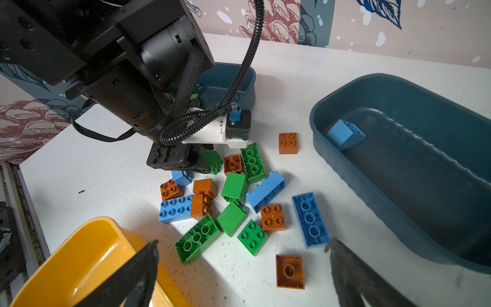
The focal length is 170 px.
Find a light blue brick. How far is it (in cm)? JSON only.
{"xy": [345, 134], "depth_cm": 27.2}
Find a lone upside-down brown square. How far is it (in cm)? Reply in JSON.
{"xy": [289, 271], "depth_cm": 21.2}
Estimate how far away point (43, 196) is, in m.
0.405
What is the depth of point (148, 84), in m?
0.186
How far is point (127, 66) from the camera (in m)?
0.166
